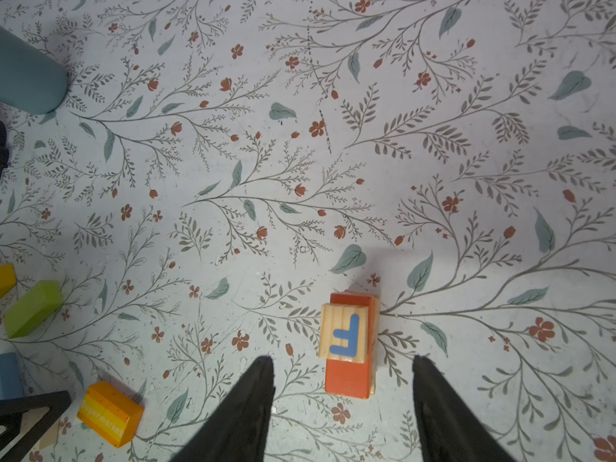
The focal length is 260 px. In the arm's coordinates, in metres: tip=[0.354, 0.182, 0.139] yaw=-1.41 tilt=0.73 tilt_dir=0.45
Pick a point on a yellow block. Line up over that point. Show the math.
Yellow block: at (336, 313)
Spot straight below the gripper: (367, 339)
Offset right in the picture ≈ -0.018 m
Offset up in the picture ≈ 0.013 m
Picture right, in the arm's axes = (cos(yaw), sin(yaw)) = (cos(-1.41), sin(-1.41)) = (0.160, -0.987)
Picture up, in the arm's axes = (-sin(yaw), cos(yaw)) = (0.987, 0.160)
Move = offset right × picture right + offset up × picture up = -0.018 × (0.160, -0.987) + 0.013 × (0.987, 0.160) = (0.010, 0.020) m
Goal = tip + move = (0.354, 0.182) + (0.010, 0.020) = (0.364, 0.202) m
Distance to move = √(0.010² + 0.020²) = 0.022 m
Lined up before the move (within 0.02 m)? 0.022 ≥ 0.02, so no
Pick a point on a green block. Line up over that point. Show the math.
Green block: at (41, 302)
Spot straight below the gripper: (367, 339)
Offset right in the picture ≈ -0.360 m
Offset up in the picture ≈ 0.016 m
Picture right, in the arm's axes = (cos(yaw), sin(yaw)) = (cos(-1.41), sin(-1.41)) = (0.160, -0.987)
Picture up, in the arm's axes = (-sin(yaw), cos(yaw)) = (0.987, 0.160)
Move = offset right × picture right + offset up × picture up = -0.360 × (0.160, -0.987) + 0.016 × (0.987, 0.160) = (-0.042, 0.358) m
Goal = tip + move = (0.354, 0.182) + (-0.042, 0.358) = (0.312, 0.540) m
Distance to move = √((-0.042)² + 0.358²) = 0.360 m
Lined up before the move (within 0.02 m)? 0.360 ≥ 0.02, so no
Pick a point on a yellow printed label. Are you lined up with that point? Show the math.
Yellow printed label: at (107, 420)
Spot straight below the gripper: (367, 339)
Offset right in the picture ≈ -0.248 m
Offset up in the picture ≈ -0.082 m
Picture right, in the arm's axes = (cos(yaw), sin(yaw)) = (cos(-1.41), sin(-1.41)) = (0.160, -0.987)
Picture up, in the arm's axes = (-sin(yaw), cos(yaw)) = (0.987, 0.160)
Move = offset right × picture right + offset up × picture up = -0.248 × (0.160, -0.987) + (-0.082) × (0.987, 0.160) = (-0.121, 0.232) m
Goal = tip + move = (0.354, 0.182) + (-0.121, 0.232) = (0.233, 0.414) m
Distance to move = √((-0.121)² + 0.232²) = 0.262 m
Lined up (within 0.02 m)? 0.262 ≥ 0.02, so no
